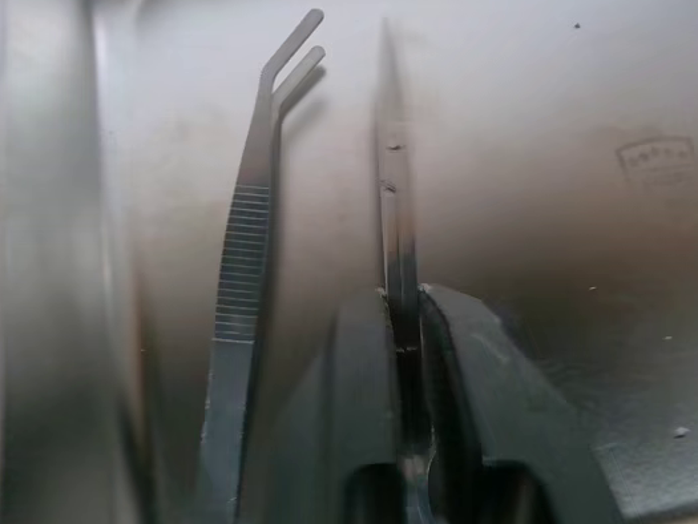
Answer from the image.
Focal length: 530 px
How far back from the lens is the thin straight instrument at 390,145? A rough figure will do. 13 centimeters
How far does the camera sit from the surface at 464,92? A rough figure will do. 13 centimeters
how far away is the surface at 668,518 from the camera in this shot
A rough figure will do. 10 centimeters
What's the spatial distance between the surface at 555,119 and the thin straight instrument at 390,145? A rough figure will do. 4 centimeters
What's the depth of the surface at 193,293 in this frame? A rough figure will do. 11 centimeters
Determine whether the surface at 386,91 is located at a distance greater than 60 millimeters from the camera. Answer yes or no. Yes
